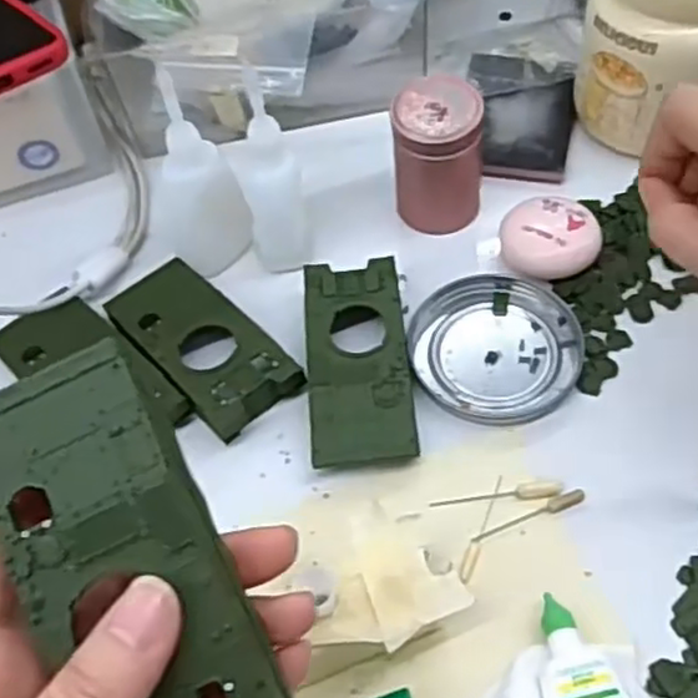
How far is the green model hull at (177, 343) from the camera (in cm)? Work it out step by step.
Edge pixels: (146, 276), (268, 409)
Physical size ~ 8.5 cm
Size in the image = sqrt((268 - 146)**2 + (409 - 276)**2) = 180 px
Focal length ~ 840 px
Depth = focal length * physical size / size in the image = 840 * 8.5 / 180 = 39.7 cm
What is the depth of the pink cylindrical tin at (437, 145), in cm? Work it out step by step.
Edge pixels: (437, 74), (437, 235)
Physical size ~ 8.2 cm
Size in the image = 235 - 74 = 161 px
Depth = focal length * physical size / size in the image = 840 * 8.2 / 161 = 42.8 cm
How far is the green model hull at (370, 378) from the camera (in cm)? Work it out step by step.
Edge pixels: (349, 270), (366, 468)
Physical size ~ 9.0 cm
Size in the image = sqrt((366 - 349)**2 + (468 - 270)**2) = 199 px
Depth = focal length * physical size / size in the image = 840 * 9.0 / 199 = 38.0 cm
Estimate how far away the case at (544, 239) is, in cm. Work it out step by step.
Edge pixels: (498, 238), (602, 238)
Physical size ~ 5.1 cm
Size in the image = 602 - 498 = 104 px
Depth = focal length * physical size / size in the image = 840 * 5.1 / 104 = 41.2 cm
